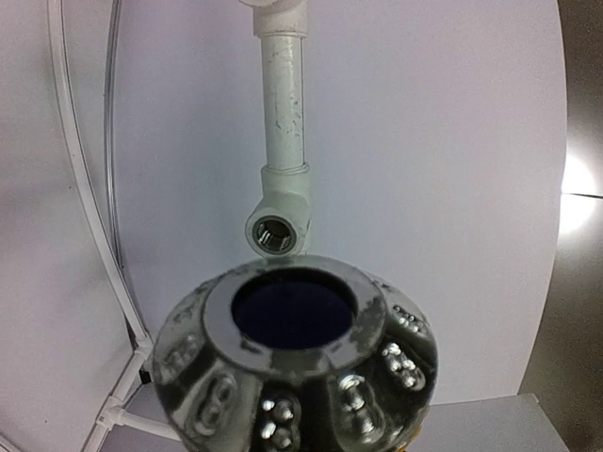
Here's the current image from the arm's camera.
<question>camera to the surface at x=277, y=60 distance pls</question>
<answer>I'd estimate 18.2 cm.</answer>
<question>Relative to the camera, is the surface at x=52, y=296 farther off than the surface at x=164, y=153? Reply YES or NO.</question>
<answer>NO</answer>
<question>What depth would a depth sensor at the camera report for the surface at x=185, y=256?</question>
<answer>Approximately 62.5 cm.</answer>
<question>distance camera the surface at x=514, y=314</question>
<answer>Its depth is about 57.4 cm.</answer>
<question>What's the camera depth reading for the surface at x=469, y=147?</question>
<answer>51.8 cm from the camera.</answer>
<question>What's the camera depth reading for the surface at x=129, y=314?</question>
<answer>Around 60.0 cm.</answer>
